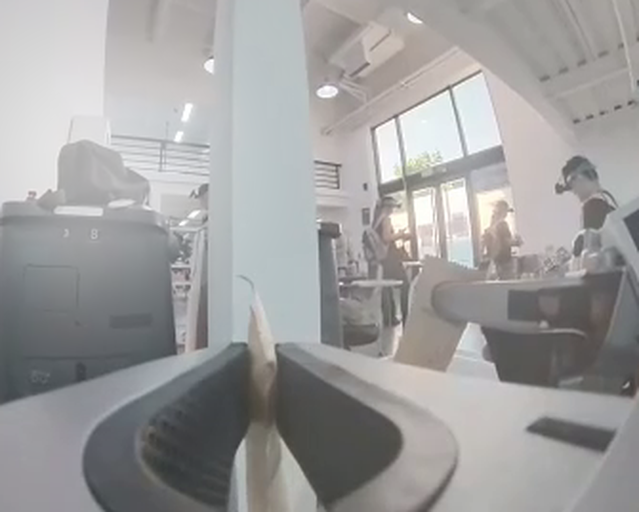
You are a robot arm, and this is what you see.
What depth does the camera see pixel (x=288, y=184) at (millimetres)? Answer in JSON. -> {"answer_mm": 621}
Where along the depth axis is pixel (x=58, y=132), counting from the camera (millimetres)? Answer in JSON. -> {"answer_mm": 1162}
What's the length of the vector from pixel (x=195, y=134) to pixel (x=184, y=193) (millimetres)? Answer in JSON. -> {"answer_mm": 1425}
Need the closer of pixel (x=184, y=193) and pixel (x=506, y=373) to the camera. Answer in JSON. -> {"answer": "pixel (x=506, y=373)"}
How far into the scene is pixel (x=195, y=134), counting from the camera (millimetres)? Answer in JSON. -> {"answer_mm": 5581}
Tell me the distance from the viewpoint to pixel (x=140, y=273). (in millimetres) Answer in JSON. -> {"answer_mm": 719}
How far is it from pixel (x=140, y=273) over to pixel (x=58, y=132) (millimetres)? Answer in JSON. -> {"answer_mm": 1351}
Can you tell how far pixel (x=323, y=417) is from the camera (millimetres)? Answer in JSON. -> {"answer_mm": 87}
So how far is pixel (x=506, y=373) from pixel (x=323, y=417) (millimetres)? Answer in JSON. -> {"answer_mm": 172}
